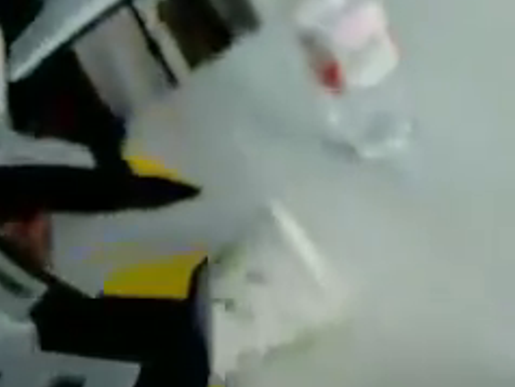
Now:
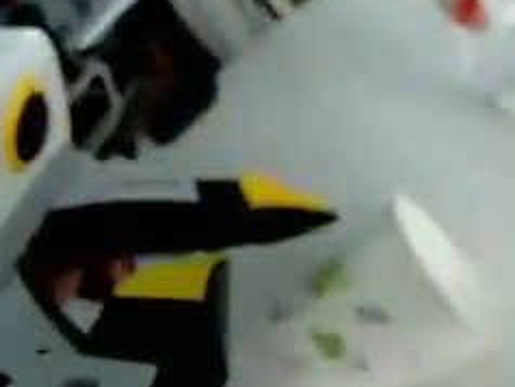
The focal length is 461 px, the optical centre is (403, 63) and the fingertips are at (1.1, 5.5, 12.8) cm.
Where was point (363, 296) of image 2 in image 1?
[251, 279]
